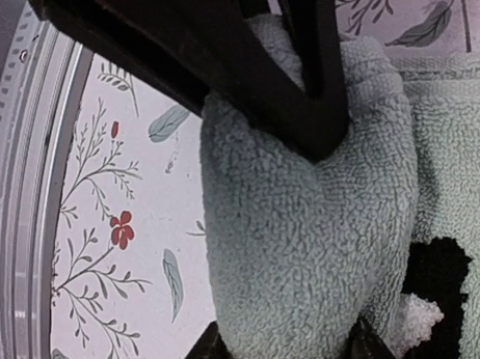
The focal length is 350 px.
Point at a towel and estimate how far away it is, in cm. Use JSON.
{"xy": [308, 239], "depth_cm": 7.6}
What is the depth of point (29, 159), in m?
0.195
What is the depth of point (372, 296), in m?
0.084
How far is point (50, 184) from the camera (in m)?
0.182
